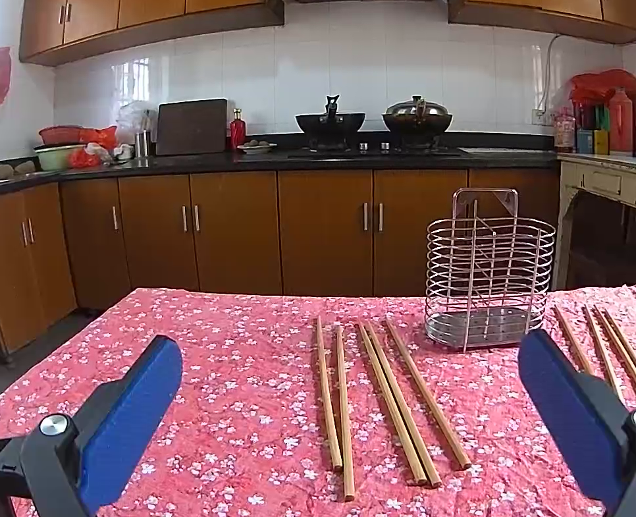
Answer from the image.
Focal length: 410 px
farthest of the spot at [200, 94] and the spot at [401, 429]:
The spot at [200, 94].
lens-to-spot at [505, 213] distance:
4.9 ft.
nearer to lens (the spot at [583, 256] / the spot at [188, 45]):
The spot at [583, 256].
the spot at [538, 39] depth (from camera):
5.7 ft.
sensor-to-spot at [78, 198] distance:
5.5 ft.
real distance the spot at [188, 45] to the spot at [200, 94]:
1.0 ft.
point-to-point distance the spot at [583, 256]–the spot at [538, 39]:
4.3 ft.
